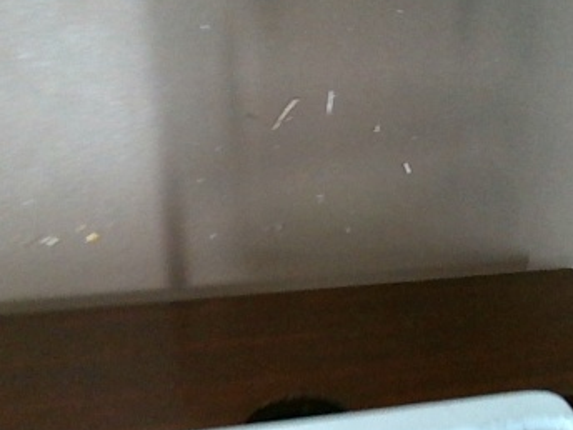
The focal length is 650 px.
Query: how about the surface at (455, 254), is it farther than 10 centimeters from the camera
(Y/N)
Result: Y.
